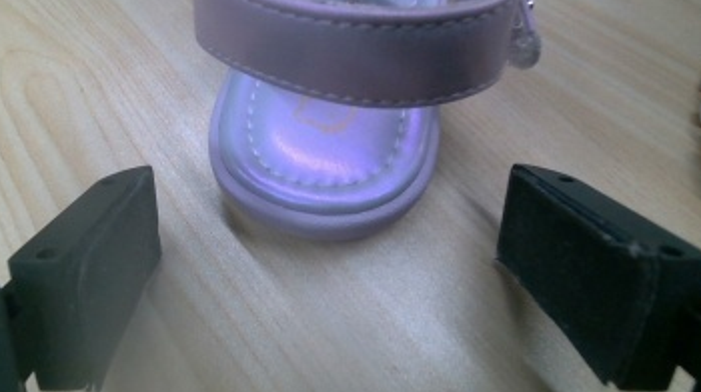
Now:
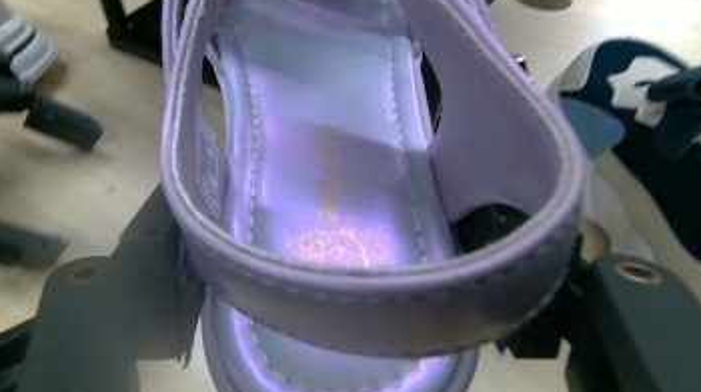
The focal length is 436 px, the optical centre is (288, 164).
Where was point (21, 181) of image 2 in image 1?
out of view
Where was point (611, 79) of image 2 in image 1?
out of view
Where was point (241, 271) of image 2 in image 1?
moved
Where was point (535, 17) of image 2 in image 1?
out of view
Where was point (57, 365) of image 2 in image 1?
on the gripper
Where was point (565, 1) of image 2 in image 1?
out of view
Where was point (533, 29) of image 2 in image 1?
out of view
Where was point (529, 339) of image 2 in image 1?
on the gripper
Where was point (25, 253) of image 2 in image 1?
out of view
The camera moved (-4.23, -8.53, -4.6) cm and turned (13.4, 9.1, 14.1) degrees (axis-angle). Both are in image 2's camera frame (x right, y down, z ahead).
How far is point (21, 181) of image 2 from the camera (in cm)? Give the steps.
Same point in image 1: out of view, so can't triangulate
Estimated depth ≈ 25.7 cm
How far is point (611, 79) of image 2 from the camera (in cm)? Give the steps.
Same point in image 1: out of view, so can't triangulate
Estimated depth ≈ 22.5 cm
